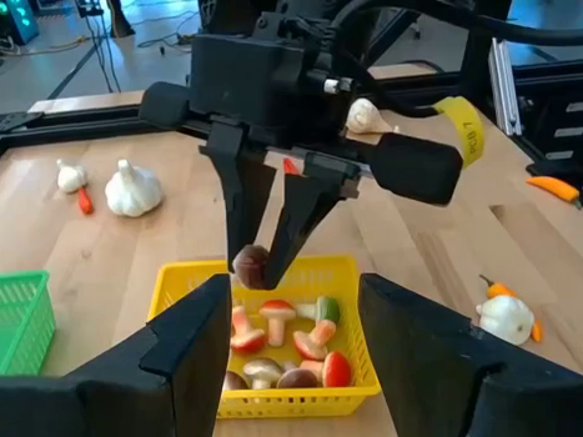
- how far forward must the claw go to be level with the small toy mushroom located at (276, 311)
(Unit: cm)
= 17.9
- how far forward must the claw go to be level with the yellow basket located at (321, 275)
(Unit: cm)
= 19.1
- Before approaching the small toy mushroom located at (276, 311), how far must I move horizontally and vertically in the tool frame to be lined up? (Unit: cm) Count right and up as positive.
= (0.3, -11.3)
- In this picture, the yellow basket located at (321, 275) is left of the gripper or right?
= right
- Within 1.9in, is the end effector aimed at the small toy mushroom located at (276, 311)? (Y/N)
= N
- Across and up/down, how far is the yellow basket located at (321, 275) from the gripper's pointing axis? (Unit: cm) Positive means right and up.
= (3.8, -8.8)
